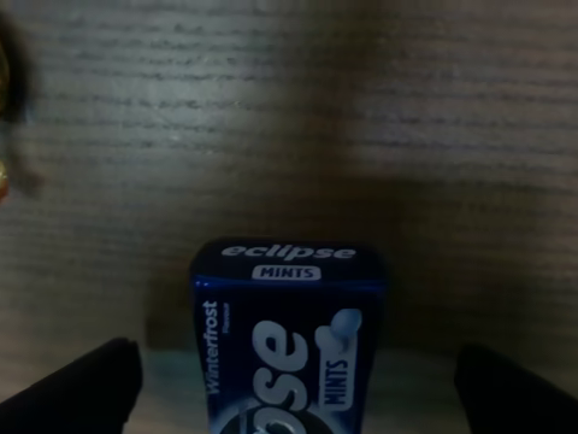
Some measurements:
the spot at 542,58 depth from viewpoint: 79 mm
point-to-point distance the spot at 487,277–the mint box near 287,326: 51 mm
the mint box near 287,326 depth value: 74 mm
